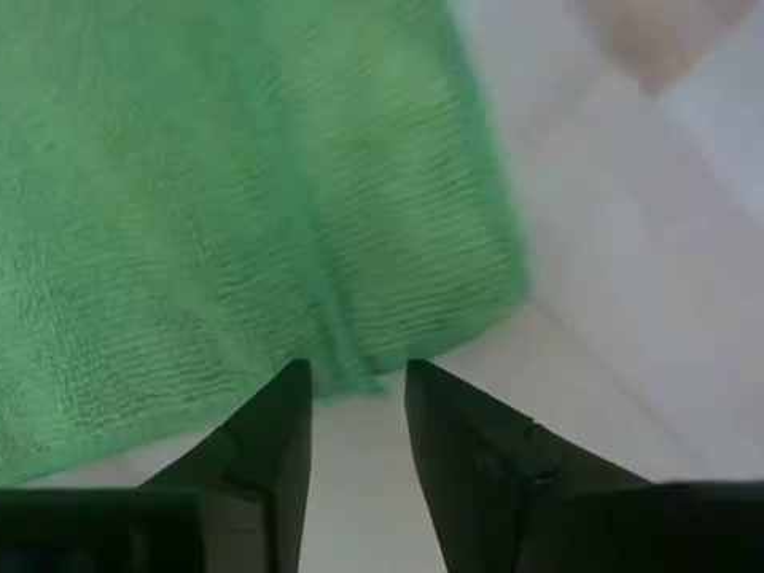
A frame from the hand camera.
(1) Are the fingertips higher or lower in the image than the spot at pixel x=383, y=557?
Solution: Higher
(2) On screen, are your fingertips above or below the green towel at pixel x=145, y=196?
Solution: Below
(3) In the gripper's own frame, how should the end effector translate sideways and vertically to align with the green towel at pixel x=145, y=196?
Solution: Left 45 mm and up 35 mm
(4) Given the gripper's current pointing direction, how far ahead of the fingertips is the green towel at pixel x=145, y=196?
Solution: 15 mm
